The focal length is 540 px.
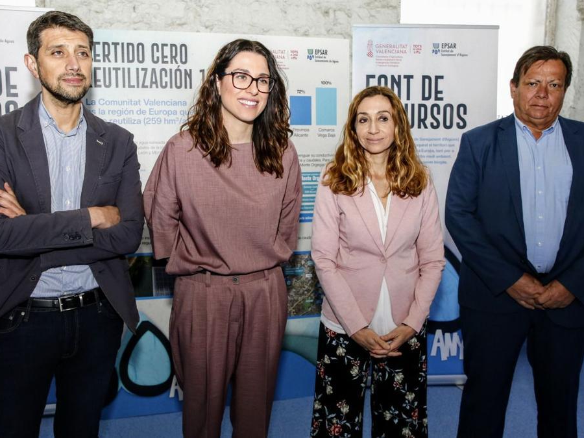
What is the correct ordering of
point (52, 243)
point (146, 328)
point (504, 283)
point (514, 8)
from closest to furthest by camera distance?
1. point (52, 243)
2. point (504, 283)
3. point (146, 328)
4. point (514, 8)

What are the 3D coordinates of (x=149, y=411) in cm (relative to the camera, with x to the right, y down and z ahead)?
(-80, 108, 301)

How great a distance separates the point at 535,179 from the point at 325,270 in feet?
2.96

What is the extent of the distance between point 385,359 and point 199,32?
6.42ft

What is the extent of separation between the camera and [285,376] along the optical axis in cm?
320

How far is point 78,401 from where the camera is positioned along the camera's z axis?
177 centimetres

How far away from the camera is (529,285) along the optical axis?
6.87ft

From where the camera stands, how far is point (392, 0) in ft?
11.0

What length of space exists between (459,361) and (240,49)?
2460 millimetres

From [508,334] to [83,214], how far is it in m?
1.65

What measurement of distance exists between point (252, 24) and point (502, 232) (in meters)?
1.90

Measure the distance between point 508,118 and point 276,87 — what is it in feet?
3.23

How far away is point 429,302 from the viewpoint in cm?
205

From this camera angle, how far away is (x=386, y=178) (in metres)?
2.11

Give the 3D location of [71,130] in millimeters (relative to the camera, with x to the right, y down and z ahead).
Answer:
(-728, -291, 1757)

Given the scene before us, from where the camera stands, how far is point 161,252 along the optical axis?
6.14ft

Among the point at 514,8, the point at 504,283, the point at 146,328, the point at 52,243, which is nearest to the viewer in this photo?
the point at 52,243

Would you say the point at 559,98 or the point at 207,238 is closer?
the point at 207,238

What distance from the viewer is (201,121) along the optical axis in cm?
186

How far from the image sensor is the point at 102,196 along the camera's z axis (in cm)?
175

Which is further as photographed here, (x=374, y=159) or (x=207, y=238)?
(x=374, y=159)

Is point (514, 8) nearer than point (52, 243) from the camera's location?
No

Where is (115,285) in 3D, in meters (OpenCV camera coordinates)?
(-0.58, 0.22, 1.76)
